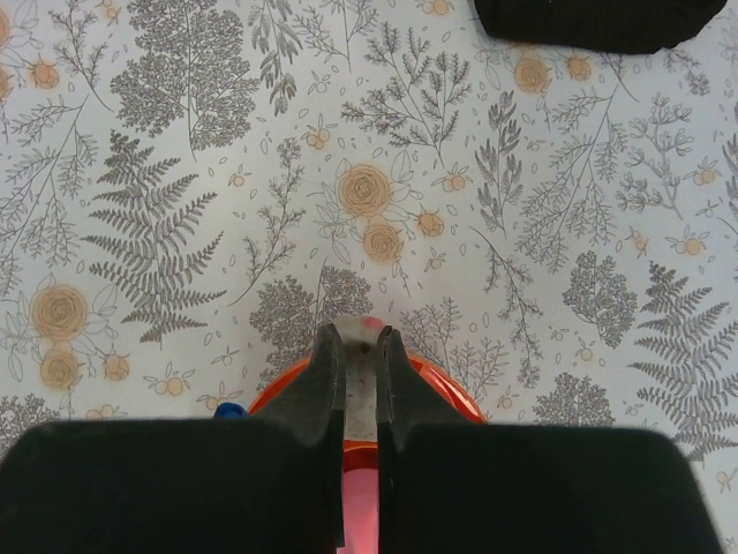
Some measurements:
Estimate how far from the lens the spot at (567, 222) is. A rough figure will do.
I'd say 35 cm.

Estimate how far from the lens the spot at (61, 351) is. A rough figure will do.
I'd say 32 cm.

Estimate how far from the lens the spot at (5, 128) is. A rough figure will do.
I'd say 33 cm.

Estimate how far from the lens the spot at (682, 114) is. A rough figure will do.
I'd say 36 cm.

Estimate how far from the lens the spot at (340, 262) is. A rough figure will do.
I'd say 34 cm.

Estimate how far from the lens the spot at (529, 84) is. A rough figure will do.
I'd say 35 cm.

